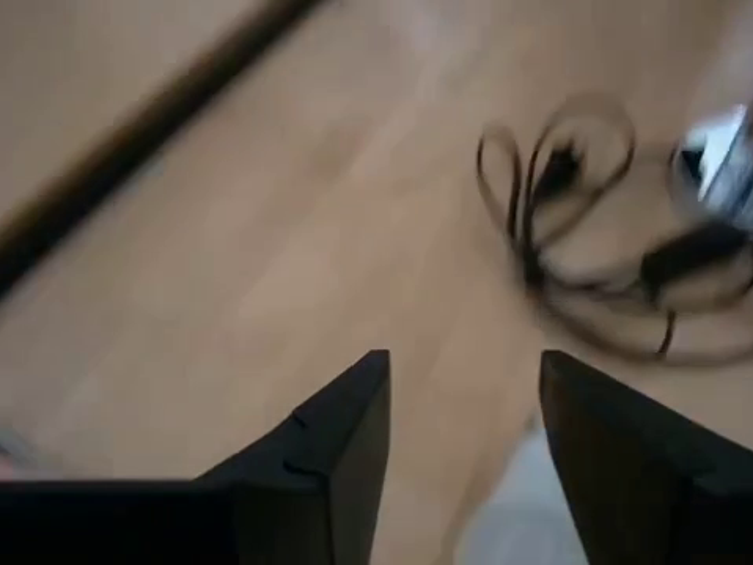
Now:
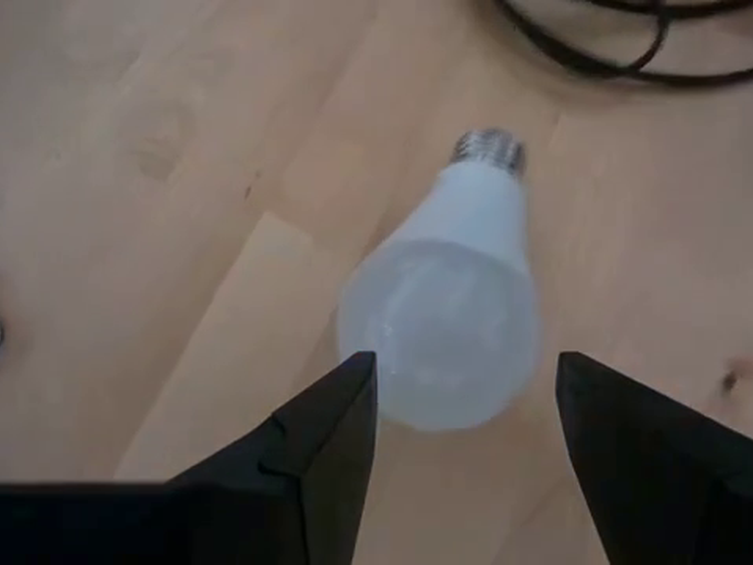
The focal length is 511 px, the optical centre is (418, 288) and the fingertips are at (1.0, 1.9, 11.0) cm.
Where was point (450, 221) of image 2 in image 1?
[527, 480]
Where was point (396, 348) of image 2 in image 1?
out of view
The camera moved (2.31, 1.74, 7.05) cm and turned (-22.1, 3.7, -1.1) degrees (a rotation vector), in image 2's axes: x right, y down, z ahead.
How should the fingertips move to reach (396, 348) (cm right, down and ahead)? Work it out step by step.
In image 1: out of view, so can't triangulate
Estimated depth ~ 12.1 cm
Right of the camera = (x - centre x) * depth / focal length = (396 - 418) * 12.1 / 511 = -0.5 cm
Down from the camera = (y - centre y) * depth / focal length = (348 - 288) * 12.1 / 511 = 1.4 cm
From the fingertips = (right, down, depth) - fingertips = (-0.5, 1.4, 12.1) - (1.0, 1.9, 11.0) = (-1.5, -0.5, 1.1) cm
Between the fingers? maybe
